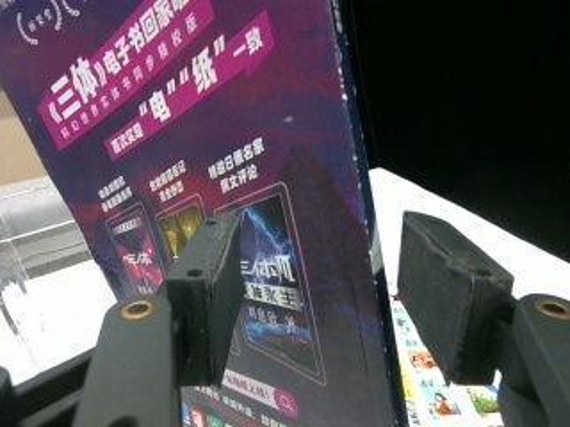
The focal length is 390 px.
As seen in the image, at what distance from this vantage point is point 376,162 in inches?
59.70

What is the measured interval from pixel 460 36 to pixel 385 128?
0.417 m

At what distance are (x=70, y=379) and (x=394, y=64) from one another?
1400mm

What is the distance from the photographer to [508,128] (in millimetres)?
1018

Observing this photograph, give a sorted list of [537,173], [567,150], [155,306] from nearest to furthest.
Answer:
[155,306]
[567,150]
[537,173]

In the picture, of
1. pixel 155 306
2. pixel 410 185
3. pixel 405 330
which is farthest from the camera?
pixel 410 185

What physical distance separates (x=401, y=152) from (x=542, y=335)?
4.700 feet

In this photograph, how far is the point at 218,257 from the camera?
0.081 meters

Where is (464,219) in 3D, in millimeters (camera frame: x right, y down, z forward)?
(241, 8, 517)

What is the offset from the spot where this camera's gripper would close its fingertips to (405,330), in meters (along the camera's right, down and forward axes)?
(0.090, 0.090, 0.209)

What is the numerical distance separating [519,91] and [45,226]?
1065mm

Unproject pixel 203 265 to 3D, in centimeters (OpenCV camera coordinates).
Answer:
(-1.6, 1.0, 7.7)

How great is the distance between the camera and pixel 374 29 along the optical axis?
129.3 cm

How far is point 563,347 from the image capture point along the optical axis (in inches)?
2.28

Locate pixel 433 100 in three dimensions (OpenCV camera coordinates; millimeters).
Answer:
(474, -360, 1223)

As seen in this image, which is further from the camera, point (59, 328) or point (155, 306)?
point (59, 328)

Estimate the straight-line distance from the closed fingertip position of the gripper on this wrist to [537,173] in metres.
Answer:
1.059

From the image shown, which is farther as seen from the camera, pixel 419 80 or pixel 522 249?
pixel 419 80

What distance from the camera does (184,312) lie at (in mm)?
73

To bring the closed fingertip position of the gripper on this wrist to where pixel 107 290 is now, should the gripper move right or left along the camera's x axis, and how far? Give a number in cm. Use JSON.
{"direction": "left", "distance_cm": 19.4}

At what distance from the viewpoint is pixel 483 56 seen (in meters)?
1.031

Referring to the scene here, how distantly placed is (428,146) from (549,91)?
1.423ft

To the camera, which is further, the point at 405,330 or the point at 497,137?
the point at 497,137

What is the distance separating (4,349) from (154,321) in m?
0.368

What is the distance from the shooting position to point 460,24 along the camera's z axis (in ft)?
3.490

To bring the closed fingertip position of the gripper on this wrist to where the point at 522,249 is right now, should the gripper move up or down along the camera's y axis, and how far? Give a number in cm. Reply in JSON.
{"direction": "down", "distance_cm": 3.6}

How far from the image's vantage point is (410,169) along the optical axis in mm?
1408
